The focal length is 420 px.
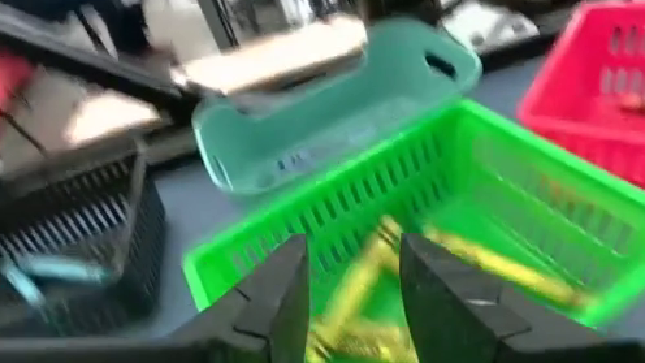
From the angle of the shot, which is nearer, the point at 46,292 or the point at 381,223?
the point at 381,223

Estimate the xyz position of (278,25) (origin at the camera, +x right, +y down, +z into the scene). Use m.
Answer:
(-0.260, -0.926, 2.515)

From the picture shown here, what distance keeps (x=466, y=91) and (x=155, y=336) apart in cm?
20.9

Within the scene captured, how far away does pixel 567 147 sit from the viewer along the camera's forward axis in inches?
7.19

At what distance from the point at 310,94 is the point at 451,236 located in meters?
0.139

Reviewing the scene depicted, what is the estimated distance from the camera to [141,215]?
0.238 meters

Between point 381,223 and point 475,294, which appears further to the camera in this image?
point 381,223

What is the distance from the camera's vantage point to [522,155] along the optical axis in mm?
183

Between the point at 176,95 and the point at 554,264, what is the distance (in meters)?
0.253

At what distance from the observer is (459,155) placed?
0.718ft

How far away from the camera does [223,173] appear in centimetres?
25.2

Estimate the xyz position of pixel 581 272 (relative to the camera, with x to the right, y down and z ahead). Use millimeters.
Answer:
(108, 38, 177)

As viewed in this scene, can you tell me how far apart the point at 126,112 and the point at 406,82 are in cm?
28.6

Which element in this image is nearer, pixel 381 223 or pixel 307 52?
pixel 381 223

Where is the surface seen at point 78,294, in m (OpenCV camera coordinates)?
(-0.117, 0.054, 0.201)

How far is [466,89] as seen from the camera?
21.7 cm

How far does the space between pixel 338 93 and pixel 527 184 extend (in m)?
0.153

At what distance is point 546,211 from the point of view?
7.19 inches

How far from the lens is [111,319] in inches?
8.76

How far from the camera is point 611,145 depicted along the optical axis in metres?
0.170

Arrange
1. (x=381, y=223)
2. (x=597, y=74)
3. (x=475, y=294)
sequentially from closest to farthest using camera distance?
(x=475, y=294), (x=381, y=223), (x=597, y=74)

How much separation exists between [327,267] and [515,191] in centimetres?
9.7

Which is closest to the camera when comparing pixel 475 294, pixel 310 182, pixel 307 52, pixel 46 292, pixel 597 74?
pixel 475 294
